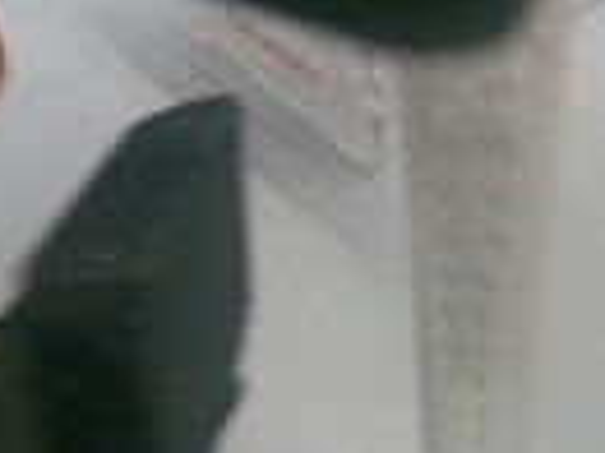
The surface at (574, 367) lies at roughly 0.20 m from the camera.
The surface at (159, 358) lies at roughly 0.08 m from the camera.
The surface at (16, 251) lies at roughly 0.25 m from the camera.
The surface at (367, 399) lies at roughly 0.21 m from the camera.
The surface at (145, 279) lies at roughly 0.07 m from the camera.
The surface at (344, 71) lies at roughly 0.23 m from the camera.
